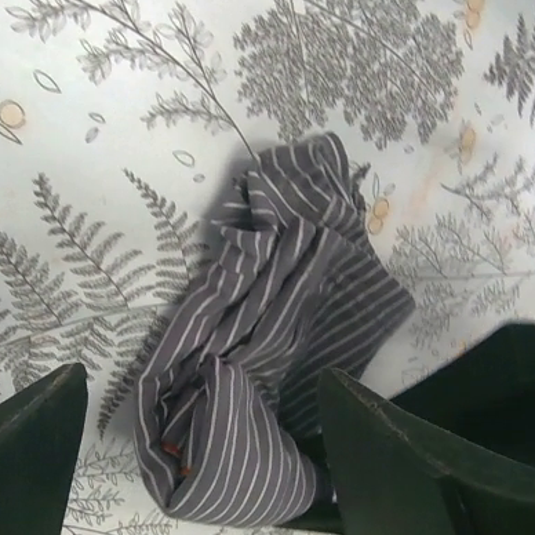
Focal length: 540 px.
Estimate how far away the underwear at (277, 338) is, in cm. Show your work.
Actual span ~ 15.0 cm
Edges: (201, 523), (348, 168)
Span in the image = sqrt((348 - 201)**2 + (523 - 168)**2) = 384 px
Distance = focal length * actual span / span in the image = 540 * 15.0 / 384 = 21.1 cm
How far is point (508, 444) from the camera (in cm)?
18.1
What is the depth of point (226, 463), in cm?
19.3
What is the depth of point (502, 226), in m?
0.300
